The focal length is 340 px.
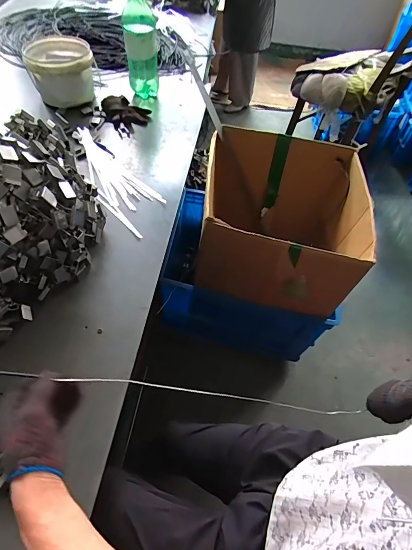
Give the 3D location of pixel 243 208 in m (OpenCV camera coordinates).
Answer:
(0.153, -0.272, 1.422)

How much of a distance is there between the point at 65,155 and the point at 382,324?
167.7 cm

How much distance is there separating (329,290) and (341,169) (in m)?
0.457

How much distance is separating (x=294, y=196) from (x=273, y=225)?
0.484 ft

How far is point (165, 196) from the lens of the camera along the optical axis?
0.974 meters

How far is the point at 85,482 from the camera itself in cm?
56.0

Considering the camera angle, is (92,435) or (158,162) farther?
(158,162)

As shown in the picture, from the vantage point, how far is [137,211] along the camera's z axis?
0.929m

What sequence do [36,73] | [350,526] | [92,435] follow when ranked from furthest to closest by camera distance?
[36,73] > [92,435] > [350,526]

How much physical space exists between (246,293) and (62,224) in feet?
2.123

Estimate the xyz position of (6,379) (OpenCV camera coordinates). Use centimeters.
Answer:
(-36.9, 19.4, 62.5)

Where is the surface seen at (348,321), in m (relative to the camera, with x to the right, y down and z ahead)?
(0.728, 0.238, 1.747)

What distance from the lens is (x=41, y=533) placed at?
339 mm

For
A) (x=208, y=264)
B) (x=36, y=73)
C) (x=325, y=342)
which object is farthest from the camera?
(x=325, y=342)

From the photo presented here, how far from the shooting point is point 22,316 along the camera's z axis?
683mm

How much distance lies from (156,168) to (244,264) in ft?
1.338

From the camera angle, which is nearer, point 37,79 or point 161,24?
point 37,79

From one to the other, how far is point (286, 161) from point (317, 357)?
88.5 cm

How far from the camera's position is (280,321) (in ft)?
4.224

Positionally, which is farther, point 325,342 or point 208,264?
point 325,342

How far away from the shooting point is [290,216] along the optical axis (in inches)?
54.29

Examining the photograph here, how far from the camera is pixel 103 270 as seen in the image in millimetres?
817

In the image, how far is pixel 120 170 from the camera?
1.032 metres
